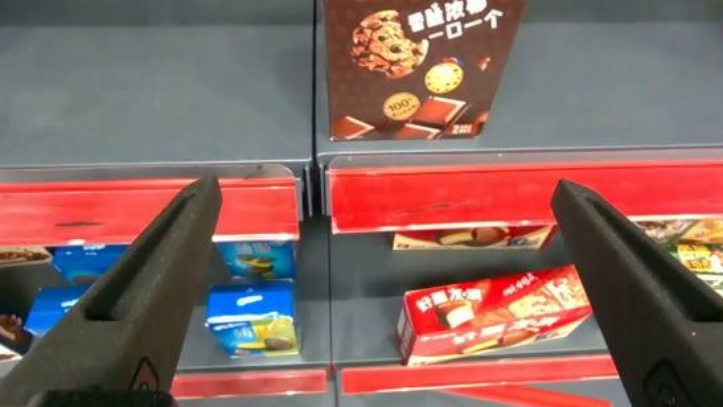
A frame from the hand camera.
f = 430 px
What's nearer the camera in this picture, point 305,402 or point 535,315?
Point 535,315 is the nearer one.
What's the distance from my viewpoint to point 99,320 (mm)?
Point 99,320 sits about 78 mm away.
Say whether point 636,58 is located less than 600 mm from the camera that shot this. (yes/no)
Yes
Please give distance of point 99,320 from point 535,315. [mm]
approx 501 mm
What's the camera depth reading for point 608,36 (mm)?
I'd estimate 321 mm.
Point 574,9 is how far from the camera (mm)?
Close to 343 mm.
